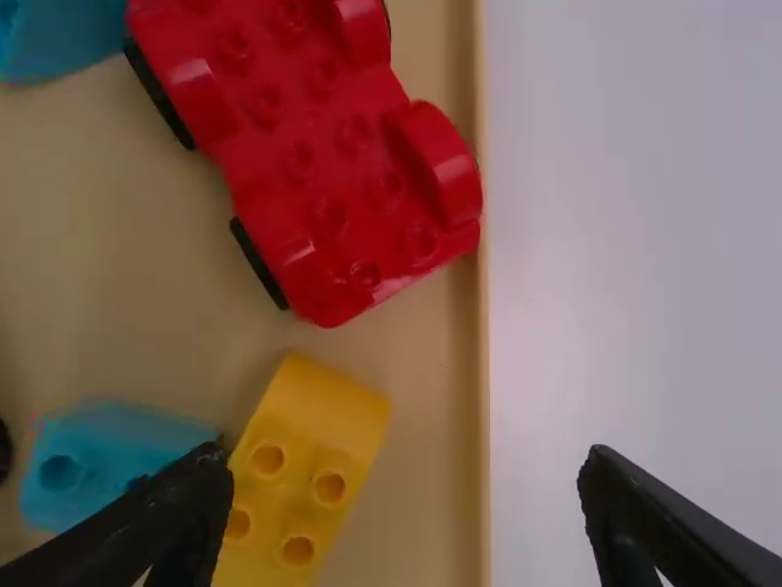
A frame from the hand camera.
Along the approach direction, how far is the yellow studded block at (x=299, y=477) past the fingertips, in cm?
around 1.4 centimetres
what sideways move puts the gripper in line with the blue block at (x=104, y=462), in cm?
6.7 centimetres to the left
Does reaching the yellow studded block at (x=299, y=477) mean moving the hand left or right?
left
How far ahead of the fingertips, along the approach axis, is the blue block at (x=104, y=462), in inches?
around 0.3 inches
